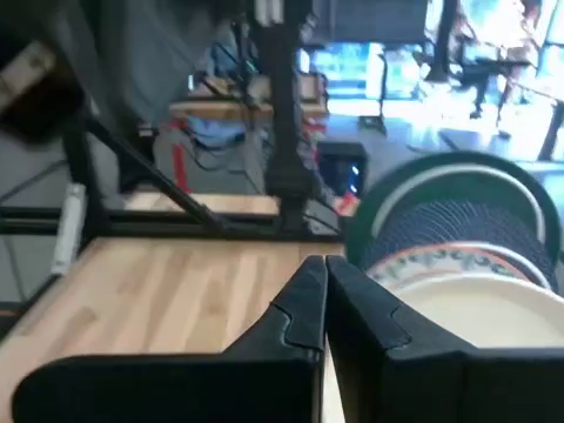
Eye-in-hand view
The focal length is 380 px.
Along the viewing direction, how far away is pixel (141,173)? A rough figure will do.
26 inches
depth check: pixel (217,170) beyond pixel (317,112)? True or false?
true
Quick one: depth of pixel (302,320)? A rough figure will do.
3 inches
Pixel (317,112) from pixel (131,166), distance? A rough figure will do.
52 inches
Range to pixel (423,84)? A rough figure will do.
146 inches
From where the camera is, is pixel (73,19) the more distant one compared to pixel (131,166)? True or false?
false
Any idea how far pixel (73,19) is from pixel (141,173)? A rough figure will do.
21 inches
